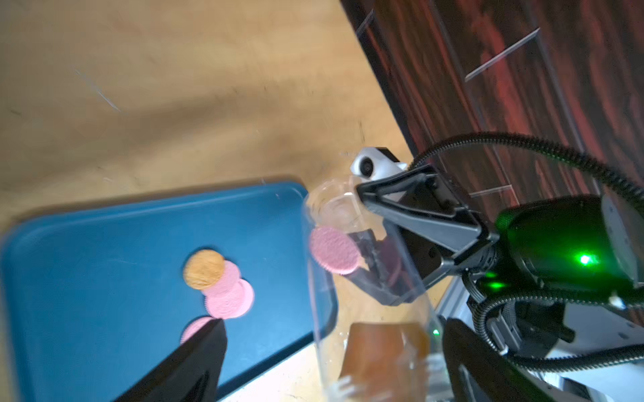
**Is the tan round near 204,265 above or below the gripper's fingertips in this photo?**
The tan round near 204,265 appears above the gripper's fingertips in the photo.

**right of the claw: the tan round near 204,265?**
no

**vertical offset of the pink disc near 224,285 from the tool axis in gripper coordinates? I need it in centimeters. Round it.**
In gripper coordinates, the vertical correction needed to align with the pink disc near 224,285 is 12 centimeters down.

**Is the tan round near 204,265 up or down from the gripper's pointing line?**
For pointing at the tan round near 204,265, the required vertical shift in the gripper's own frame is down.

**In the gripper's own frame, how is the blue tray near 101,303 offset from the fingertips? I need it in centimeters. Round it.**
The gripper should go 22 centimeters left, 9 centimeters down and 9 centimeters forward.

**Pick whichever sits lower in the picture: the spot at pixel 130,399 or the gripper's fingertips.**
The spot at pixel 130,399 is lower in the picture.

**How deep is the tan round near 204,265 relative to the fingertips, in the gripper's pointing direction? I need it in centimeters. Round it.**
About 14 centimeters along the axis.

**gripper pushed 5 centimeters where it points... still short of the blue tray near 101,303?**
yes

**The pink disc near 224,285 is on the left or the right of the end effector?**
Left!

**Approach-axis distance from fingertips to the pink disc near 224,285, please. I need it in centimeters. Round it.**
Estimated 14 centimeters.

